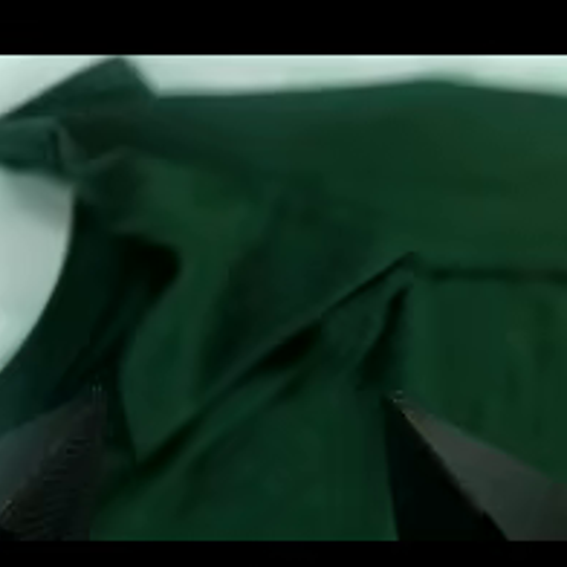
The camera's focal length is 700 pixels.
Q1. Range to the surface at x=79, y=79? In centimeters, please. Number only.
A1. 31.2

Q2. Range to the surface at x=13, y=108? In centimeters, please. Number only.
A2. 30.5

Q3. Range to the surface at x=267, y=94? In centimeters, please. Number only.
A3. 34.9

Q4. Range to the surface at x=406, y=85? In centimeters, please. Number only.
A4. 37.7

Q5. Range to the surface at x=18, y=160? In centimeters, please. Number only.
A5. 30.4

